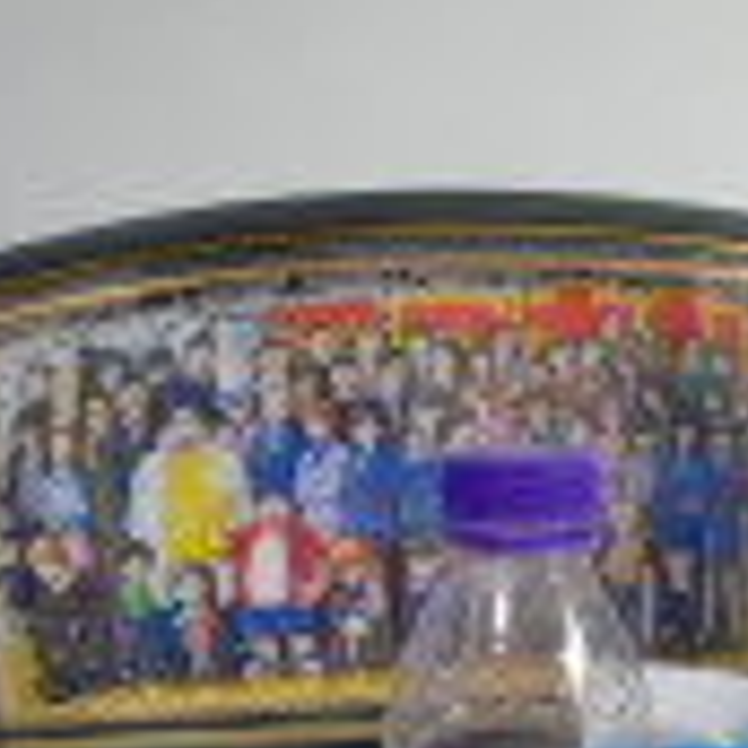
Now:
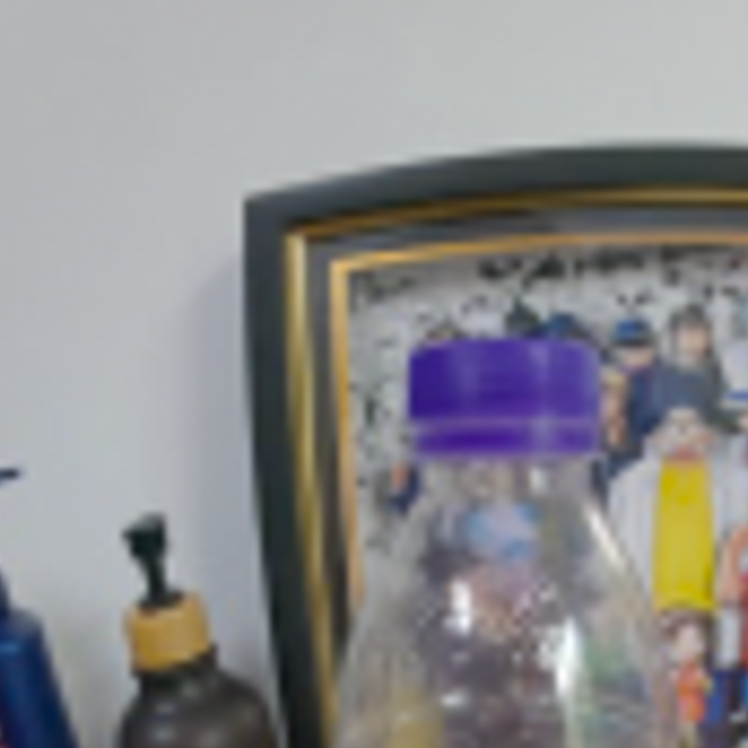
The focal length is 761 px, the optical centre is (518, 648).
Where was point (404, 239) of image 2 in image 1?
[15, 300]
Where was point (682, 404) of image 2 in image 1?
[185, 406]
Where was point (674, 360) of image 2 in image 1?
[185, 374]
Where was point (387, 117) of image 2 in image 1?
[27, 197]
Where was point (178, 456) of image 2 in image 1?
out of view
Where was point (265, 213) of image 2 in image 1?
out of view
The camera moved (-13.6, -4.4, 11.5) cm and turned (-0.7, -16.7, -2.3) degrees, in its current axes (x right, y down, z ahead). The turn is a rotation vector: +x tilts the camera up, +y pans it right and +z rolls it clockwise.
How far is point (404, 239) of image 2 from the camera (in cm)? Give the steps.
In image 1: (15, 300)
Lens distortion: too large to triangulate
Depth: about 30.6 cm
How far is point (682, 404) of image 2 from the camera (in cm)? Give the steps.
In image 1: (185, 406)
Lens distortion: too large to triangulate
Depth: about 31.7 cm
